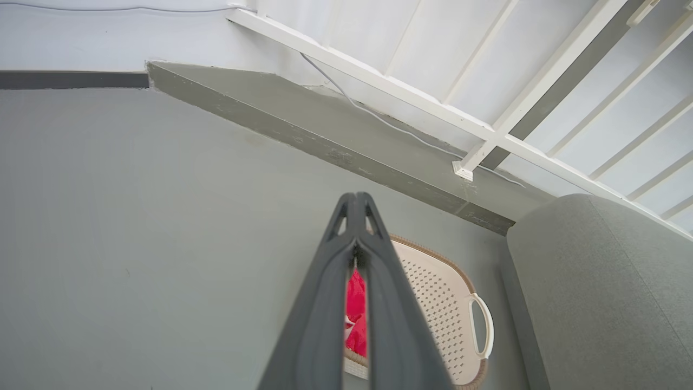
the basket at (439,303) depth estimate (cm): 54
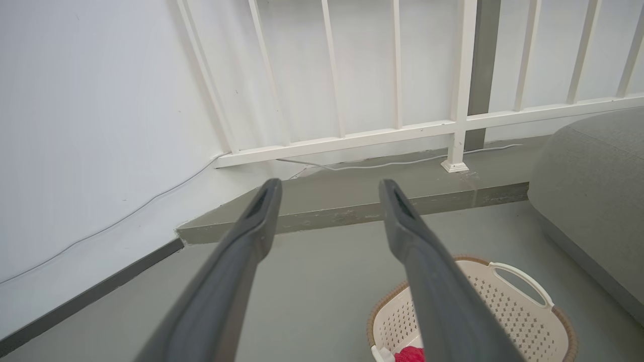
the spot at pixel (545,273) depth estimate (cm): 57
